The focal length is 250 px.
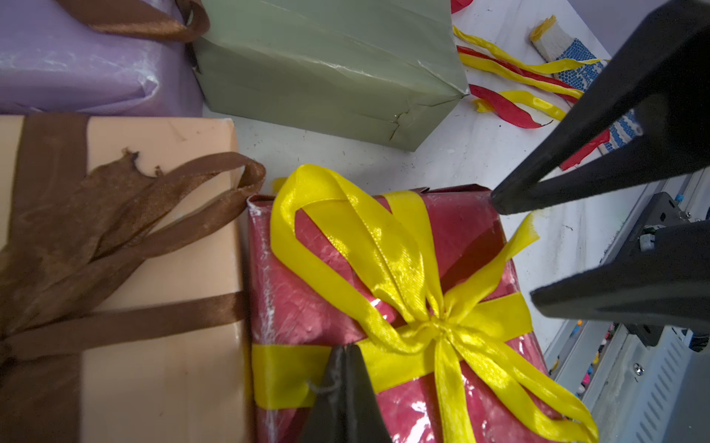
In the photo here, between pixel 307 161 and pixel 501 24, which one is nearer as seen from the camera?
pixel 307 161

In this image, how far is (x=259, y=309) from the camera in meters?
0.09

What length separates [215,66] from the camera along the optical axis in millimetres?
147

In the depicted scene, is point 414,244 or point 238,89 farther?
point 238,89

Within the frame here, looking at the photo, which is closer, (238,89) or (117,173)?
(117,173)

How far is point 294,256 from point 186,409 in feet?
0.20

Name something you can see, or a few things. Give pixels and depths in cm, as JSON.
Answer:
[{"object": "peach-orange box", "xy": [185, 277], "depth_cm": 9.7}, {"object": "olive green box", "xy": [327, 69], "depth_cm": 14.7}]

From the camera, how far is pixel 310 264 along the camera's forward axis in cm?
9.5

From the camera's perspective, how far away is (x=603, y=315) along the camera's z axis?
0.282 feet

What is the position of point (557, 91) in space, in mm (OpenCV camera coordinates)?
(252, -144, 302)

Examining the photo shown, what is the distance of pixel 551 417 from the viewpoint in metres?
0.11

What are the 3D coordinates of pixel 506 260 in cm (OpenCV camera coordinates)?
(8.1, 2.0, 12.8)

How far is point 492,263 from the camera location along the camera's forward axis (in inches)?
5.00

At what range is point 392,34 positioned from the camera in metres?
0.17

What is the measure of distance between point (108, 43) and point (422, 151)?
21.3cm

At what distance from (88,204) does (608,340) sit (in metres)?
0.41

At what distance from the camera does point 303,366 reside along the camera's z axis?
0.297ft

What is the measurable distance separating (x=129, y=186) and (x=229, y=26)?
0.312 ft
